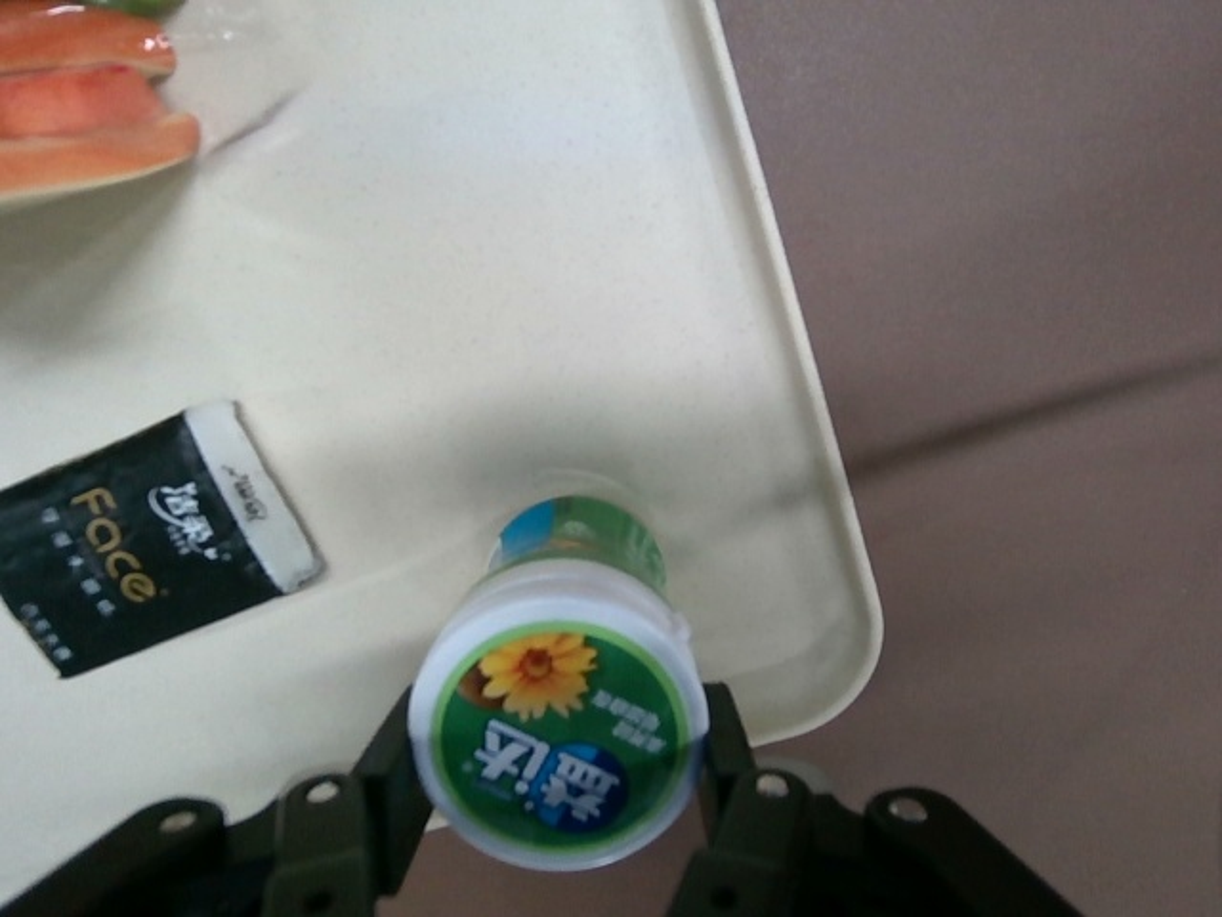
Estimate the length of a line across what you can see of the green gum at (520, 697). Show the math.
Real span: about 5.1 cm
Endpoints: (409, 727), (691, 652)
Span in pixels = sqrt((691 - 409)^2 + (727 - 652)^2) = 292 px
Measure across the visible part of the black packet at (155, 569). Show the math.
Real span: about 5.2 cm
Endpoints: (104, 450), (184, 634)
Span in pixels = sqrt((184 - 104)^2 + (634 - 450)^2) = 201 px
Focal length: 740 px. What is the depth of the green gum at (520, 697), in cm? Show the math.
Depth = focal length * real span / span in pixels = 740 * 5.1 / 292 = 12.9 cm
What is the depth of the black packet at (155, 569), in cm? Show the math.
Depth = focal length * real span / span in pixels = 740 * 5.2 / 201 = 19.1 cm
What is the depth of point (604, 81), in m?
0.181
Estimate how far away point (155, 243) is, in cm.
19.6
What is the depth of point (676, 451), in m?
0.203
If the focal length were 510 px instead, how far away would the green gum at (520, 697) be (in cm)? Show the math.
Depth = focal length * real span / span in pixels = 510 * 5.1 / 292 = 8.9 cm
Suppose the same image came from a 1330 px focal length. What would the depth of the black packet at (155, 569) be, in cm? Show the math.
Depth = focal length * real span / span in pixels = 1330 * 5.2 / 201 = 34.4 cm
